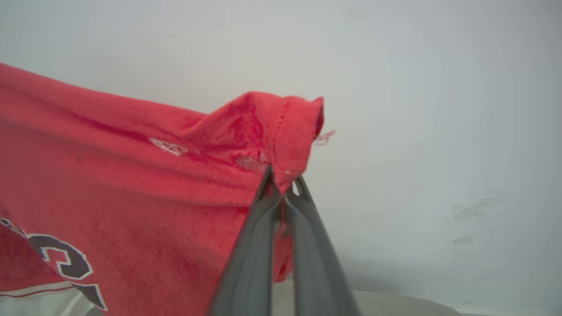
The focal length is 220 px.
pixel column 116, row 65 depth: 14 inches
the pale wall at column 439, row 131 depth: 14 inches
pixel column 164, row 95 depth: 15 inches
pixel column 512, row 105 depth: 13 inches
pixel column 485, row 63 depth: 12 inches
